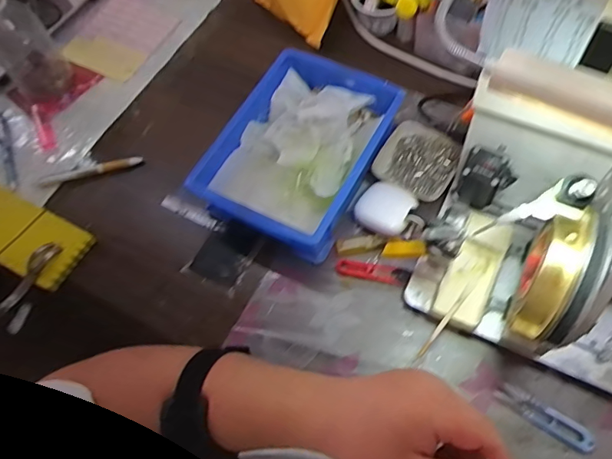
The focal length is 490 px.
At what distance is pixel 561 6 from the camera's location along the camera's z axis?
315 mm

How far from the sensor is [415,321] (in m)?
0.55

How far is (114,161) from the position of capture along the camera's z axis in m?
0.69

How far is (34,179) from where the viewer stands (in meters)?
0.69

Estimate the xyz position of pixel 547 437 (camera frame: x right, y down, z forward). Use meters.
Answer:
(0.244, 0.211, 0.474)

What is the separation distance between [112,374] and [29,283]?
0.936 ft

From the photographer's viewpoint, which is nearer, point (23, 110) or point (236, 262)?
point (236, 262)

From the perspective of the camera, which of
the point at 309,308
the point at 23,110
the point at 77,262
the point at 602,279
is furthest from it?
the point at 23,110

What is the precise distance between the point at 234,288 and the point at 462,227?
280 mm

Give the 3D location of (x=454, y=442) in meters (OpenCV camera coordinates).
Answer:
(0.090, 0.128, 0.287)

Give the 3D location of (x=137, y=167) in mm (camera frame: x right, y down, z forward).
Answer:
(-233, -86, 700)

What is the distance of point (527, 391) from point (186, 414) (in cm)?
35.2

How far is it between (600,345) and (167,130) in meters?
0.62

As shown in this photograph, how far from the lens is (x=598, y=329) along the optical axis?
0.49 m

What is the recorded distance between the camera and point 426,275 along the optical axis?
0.54 m

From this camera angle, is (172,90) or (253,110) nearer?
(253,110)

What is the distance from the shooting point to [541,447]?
0.47 meters

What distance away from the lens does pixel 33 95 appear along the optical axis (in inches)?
30.08

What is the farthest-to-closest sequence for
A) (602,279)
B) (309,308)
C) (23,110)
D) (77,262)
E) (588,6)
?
(23,110) > (77,262) > (309,308) > (602,279) > (588,6)

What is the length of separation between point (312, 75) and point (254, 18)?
0.865 feet

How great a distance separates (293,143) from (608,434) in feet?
1.58

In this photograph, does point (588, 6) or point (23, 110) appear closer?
point (588, 6)

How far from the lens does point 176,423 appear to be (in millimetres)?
356
